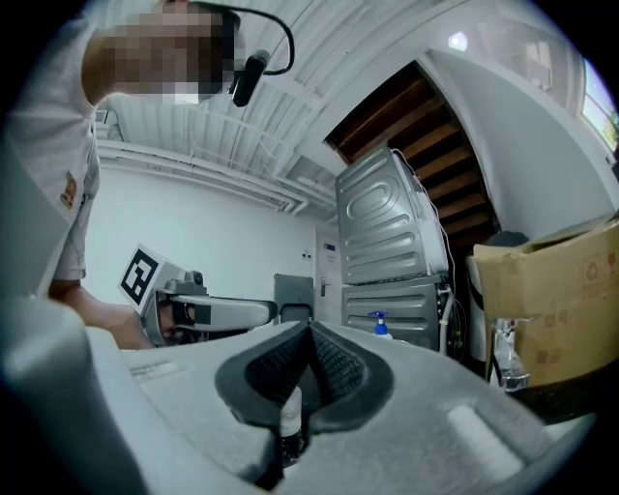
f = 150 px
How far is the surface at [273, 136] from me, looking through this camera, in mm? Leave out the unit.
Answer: 1433
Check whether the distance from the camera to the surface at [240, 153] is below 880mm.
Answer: no
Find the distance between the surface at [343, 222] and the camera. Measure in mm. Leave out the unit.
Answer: 942
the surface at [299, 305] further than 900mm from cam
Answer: yes
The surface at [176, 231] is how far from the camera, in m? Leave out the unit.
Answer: 1.51
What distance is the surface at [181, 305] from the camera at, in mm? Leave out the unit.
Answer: 115
